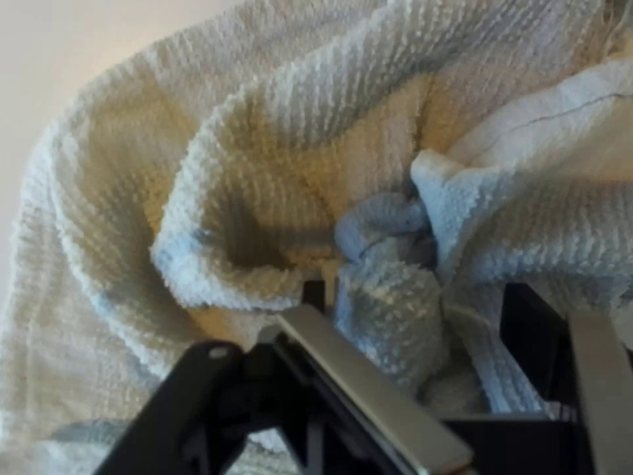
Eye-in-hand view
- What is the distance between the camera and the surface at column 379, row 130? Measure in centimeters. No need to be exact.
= 15
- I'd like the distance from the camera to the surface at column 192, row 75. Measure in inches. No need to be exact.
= 6
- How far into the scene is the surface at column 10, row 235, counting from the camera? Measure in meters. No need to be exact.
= 0.20
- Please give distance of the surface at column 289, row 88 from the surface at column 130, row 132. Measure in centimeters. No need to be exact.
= 6
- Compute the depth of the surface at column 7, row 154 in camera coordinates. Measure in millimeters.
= 194
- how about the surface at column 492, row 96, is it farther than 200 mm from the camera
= No.
